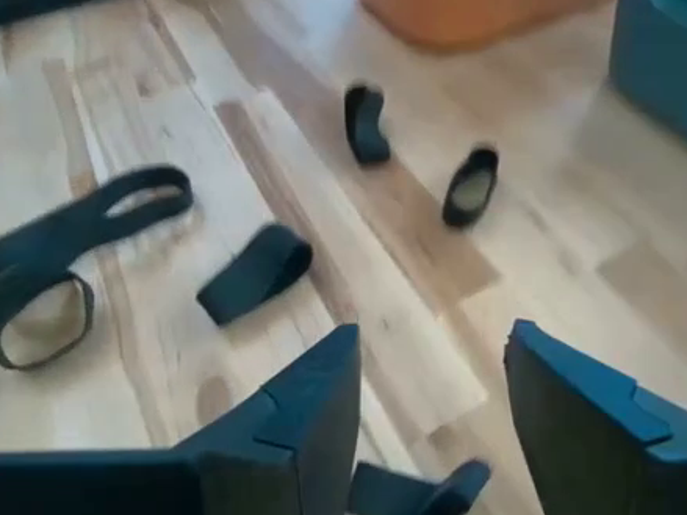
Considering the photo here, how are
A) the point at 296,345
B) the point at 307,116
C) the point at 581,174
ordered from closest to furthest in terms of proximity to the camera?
the point at 296,345 < the point at 581,174 < the point at 307,116

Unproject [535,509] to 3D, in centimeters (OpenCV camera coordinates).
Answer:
(7.5, 9.9, 19.2)

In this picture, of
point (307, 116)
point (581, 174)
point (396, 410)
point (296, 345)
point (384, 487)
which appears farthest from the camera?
point (307, 116)

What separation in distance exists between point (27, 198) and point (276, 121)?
163mm

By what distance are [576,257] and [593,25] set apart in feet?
0.799

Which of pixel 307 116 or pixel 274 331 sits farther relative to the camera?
pixel 307 116

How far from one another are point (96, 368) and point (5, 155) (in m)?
0.198

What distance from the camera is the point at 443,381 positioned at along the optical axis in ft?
0.749

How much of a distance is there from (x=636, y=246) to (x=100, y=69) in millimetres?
412

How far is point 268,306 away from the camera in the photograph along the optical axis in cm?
26.5

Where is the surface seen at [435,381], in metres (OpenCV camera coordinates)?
(0.042, 0.056, 0.229)

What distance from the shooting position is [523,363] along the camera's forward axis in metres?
0.089

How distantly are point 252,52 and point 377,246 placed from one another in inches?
8.99

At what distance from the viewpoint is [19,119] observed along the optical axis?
0.389 meters

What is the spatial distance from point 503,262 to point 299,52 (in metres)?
0.251

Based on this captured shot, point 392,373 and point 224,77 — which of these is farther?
point 224,77

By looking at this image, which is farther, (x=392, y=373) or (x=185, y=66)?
(x=185, y=66)

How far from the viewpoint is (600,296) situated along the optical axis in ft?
0.803

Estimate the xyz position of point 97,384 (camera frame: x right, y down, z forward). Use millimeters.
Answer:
(-114, 59, 249)

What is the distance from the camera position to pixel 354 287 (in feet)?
0.872

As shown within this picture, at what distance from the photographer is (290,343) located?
9.84 inches

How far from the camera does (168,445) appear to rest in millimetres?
226

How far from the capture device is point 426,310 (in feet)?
0.827
